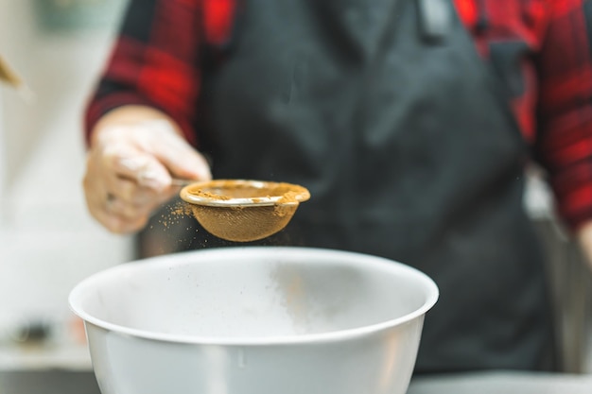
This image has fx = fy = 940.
I'd like the distance from the camera to the sieve rim located at (243, 201). 0.590 m
what's the real distance the small sieve located at (243, 207) to the sieve rim located at (243, 201) 0.005 m
Looking at this photo, would you say the small sieve is nearer to the camera than the spot at (146, 338)? no
